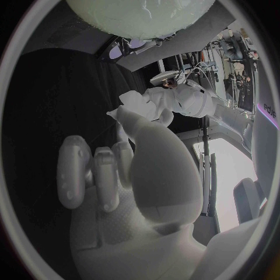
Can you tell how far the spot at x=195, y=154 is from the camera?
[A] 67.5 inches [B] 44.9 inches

A

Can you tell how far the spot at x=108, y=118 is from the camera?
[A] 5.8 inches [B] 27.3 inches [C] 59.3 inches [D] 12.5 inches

B

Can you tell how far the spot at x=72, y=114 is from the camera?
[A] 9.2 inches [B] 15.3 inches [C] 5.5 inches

B

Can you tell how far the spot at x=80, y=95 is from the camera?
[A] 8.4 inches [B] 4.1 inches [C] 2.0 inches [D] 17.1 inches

D

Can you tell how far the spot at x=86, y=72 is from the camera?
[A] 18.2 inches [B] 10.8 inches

A

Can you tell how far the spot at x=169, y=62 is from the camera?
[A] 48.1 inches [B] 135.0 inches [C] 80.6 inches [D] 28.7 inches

A

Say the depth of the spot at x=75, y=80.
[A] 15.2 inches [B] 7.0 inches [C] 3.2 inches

A

